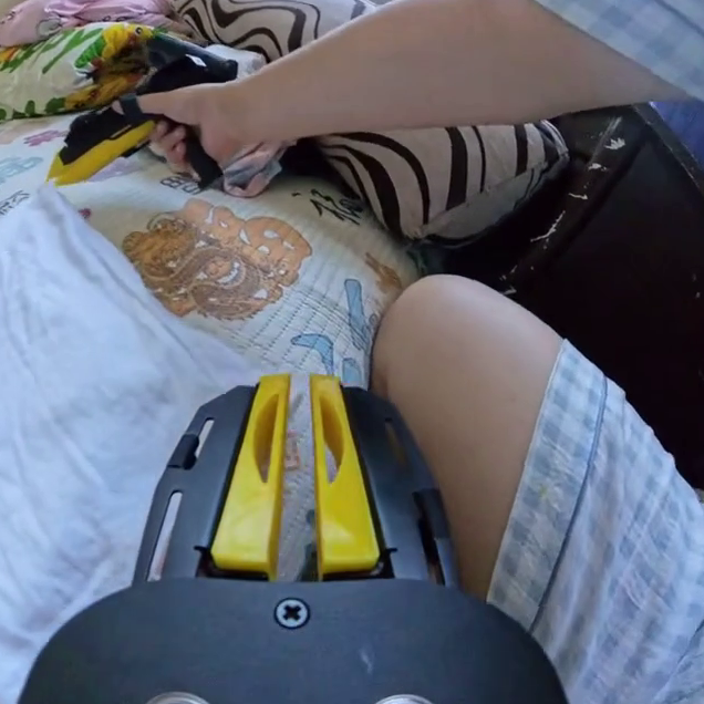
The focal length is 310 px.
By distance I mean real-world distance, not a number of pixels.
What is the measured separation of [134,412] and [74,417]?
41 mm

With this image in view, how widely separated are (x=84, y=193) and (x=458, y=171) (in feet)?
1.57

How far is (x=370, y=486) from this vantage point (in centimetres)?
7.6

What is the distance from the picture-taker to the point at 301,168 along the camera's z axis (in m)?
0.48

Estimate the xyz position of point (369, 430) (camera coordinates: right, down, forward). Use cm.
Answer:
(0.6, 2.4, 9.4)

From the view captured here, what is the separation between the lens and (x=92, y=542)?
0.12 meters

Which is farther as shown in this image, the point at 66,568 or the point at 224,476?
the point at 66,568

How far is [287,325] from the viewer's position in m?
0.28

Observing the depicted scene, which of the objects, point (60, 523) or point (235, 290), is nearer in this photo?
point (60, 523)

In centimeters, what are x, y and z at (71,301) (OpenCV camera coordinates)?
(-22.3, -4.5, 18.2)

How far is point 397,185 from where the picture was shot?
1.236 feet

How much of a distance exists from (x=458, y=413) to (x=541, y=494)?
8.2cm

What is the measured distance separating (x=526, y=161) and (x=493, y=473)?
14.90 inches

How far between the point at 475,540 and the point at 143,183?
1.769ft

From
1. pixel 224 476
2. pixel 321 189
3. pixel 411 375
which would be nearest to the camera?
pixel 224 476

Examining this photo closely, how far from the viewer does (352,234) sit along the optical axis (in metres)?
0.42

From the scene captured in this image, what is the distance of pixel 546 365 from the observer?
204 millimetres

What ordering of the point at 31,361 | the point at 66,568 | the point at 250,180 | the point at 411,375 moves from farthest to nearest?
1. the point at 250,180
2. the point at 411,375
3. the point at 31,361
4. the point at 66,568

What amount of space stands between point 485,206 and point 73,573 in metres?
0.53

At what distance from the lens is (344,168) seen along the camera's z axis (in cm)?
42.7

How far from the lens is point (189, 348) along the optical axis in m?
0.22

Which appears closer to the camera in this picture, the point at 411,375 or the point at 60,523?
the point at 60,523

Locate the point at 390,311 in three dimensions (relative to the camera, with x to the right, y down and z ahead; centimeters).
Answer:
(4.0, -4.2, 32.1)
